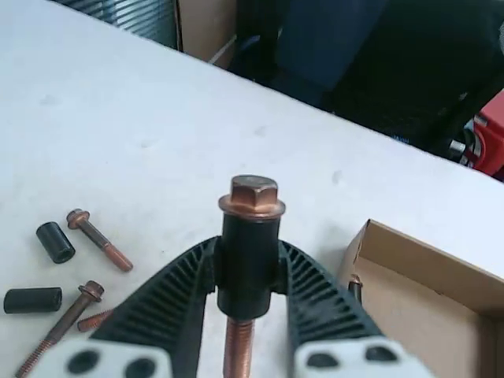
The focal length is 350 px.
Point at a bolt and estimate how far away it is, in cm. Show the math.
Pixel: (77, 218)
Opposite edges: (69, 212), (130, 261)
Span in pixels = sqrt((130 - 69)^2 + (261 - 212)^2) = 78 px
Real span ≈ 7.0 cm
Distance = focal length * real span / span in pixels = 350 * 7.0 / 78 = 31.4 cm
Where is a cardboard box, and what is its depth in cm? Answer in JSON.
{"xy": [431, 301], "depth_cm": 33.3}
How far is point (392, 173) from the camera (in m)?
0.46
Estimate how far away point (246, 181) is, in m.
0.12
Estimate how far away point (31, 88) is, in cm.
45.5
